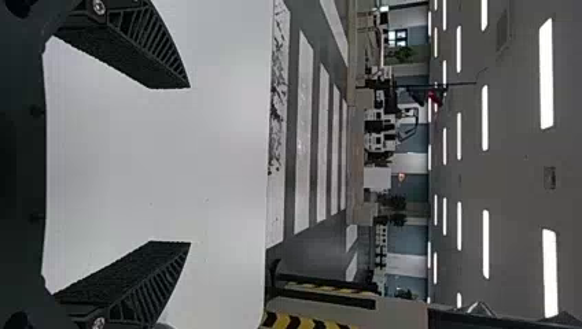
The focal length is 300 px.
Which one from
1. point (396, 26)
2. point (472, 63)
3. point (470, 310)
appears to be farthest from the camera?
point (396, 26)

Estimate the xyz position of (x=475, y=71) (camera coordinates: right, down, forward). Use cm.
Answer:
(387.5, -197.1, 637.4)

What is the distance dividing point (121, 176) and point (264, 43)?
17.15 inches

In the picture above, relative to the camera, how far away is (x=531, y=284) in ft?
12.282

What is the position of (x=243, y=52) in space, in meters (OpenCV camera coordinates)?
(-0.095, -0.203, 0.545)

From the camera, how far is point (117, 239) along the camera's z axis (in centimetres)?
30.4

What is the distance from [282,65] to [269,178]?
108.9cm

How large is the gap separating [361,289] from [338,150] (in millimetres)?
3363

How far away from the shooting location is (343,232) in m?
6.218

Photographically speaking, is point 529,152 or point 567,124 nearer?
point 567,124

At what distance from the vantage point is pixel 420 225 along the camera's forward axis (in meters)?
12.405

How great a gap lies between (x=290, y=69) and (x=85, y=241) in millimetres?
2901

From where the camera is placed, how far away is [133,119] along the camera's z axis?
1.055ft

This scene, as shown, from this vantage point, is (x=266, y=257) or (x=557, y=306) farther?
(x=557, y=306)

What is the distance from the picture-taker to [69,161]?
10.24 inches

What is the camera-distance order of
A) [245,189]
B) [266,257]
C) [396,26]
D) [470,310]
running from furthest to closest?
[396,26], [266,257], [470,310], [245,189]

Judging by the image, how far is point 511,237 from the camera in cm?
438.7

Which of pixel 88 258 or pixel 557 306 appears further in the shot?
pixel 557 306

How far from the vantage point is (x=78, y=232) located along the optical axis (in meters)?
0.267

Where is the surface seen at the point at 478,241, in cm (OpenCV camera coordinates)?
(375.3, 162.3, 608.2)

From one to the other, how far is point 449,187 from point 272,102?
27.238ft

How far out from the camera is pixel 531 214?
3.762m

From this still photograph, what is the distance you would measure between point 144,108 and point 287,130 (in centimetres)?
262.5
